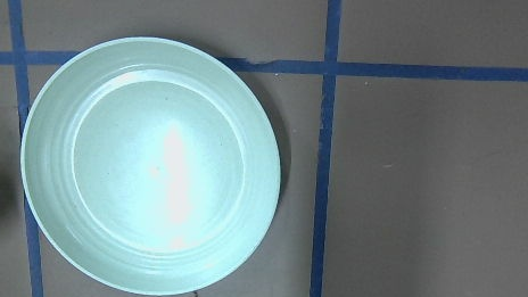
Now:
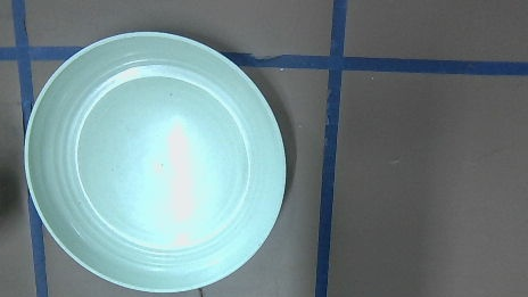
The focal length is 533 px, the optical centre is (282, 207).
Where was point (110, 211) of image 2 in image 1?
[106, 214]
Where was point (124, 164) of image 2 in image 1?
[120, 168]
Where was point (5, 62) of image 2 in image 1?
[1, 66]
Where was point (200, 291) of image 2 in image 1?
[195, 294]
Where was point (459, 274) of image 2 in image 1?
[452, 277]
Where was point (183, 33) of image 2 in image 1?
[179, 38]
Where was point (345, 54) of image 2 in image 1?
[339, 59]
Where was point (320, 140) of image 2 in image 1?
[314, 144]
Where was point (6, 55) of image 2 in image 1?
[2, 59]
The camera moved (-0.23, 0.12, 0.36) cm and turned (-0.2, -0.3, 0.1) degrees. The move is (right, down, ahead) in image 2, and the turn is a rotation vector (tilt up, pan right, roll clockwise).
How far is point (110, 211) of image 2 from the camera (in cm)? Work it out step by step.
In image 1: (106, 214)
Lens distortion: small
Corrected for the turn = (106, 214) rotated by (0.2, 0.3, -0.1) degrees = (109, 212)
Shift in x = 109 − 110 = -1 px, too small to triangulate
Depth ≈ 43.0 cm
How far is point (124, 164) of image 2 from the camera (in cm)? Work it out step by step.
In image 1: (120, 168)
Lens distortion: small
Corrected for the turn = (120, 168) rotated by (0.2, 0.3, -0.1) degrees = (123, 166)
Shift in y = 166 − 164 = 2 px, too small to triangulate
Depth ≈ 42.0 cm
